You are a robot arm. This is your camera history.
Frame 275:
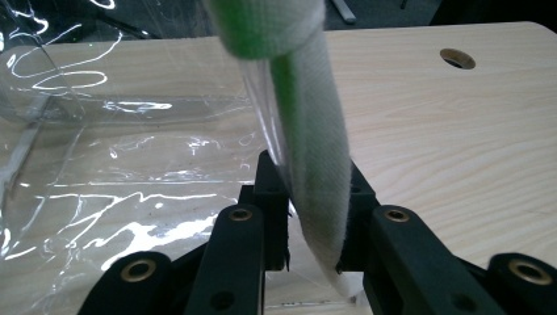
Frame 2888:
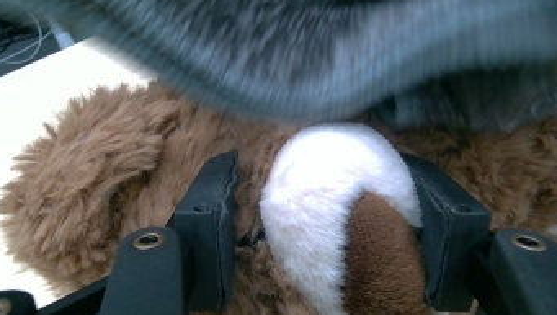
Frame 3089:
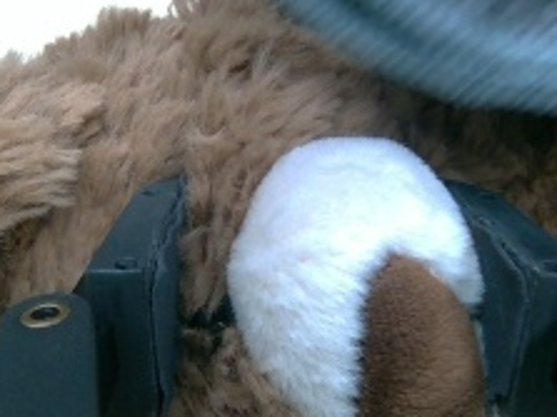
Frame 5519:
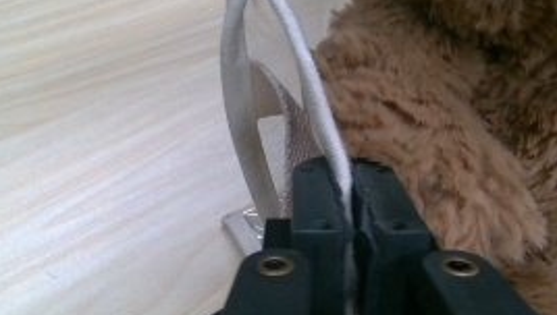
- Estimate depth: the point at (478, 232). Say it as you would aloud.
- One hundred seventeen millimetres
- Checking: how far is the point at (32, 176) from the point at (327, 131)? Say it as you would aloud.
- Two hundred fourteen millimetres
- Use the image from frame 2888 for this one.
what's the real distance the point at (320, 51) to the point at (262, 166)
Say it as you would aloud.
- Thirty-nine millimetres
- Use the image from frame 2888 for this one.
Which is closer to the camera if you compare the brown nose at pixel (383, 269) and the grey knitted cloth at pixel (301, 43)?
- The brown nose
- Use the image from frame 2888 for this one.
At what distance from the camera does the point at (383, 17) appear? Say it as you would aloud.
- Ninety-nine millimetres
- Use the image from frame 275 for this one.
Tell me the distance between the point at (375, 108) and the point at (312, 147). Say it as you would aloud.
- Two hundred seventy-three millimetres
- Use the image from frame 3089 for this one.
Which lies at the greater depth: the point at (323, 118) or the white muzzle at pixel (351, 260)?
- The point at (323, 118)
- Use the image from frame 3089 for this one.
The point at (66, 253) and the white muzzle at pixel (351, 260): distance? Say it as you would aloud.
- Forty-seven millimetres
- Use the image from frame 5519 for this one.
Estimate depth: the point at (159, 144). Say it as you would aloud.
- Two hundred seventy-eight millimetres
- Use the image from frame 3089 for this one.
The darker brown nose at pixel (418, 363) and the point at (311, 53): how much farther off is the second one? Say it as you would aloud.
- Thirty-five millimetres
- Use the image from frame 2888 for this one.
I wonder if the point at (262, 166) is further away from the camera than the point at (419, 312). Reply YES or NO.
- YES
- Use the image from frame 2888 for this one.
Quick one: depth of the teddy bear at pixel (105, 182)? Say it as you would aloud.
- Eighty-nine millimetres
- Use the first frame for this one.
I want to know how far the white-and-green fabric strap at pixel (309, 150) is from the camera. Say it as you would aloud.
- Sixty-five millimetres
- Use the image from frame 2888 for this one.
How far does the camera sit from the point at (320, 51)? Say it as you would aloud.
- One hundred four millimetres
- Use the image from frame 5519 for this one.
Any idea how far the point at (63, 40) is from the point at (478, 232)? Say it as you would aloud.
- Two hundred eighty-eight millimetres
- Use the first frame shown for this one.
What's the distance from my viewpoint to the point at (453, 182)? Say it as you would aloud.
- Two hundred sixty-three millimetres
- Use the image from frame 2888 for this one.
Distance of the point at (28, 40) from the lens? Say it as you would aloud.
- One thousand seven hundred seventy-four millimetres
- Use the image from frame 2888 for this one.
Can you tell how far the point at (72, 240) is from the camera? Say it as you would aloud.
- Eighty-six millimetres
